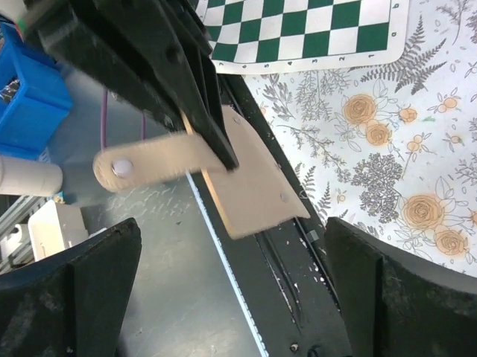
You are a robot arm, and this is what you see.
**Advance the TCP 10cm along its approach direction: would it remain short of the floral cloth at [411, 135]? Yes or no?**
yes

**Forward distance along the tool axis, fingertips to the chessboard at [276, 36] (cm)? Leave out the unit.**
39.8

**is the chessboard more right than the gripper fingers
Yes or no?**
yes

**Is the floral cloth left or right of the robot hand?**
right

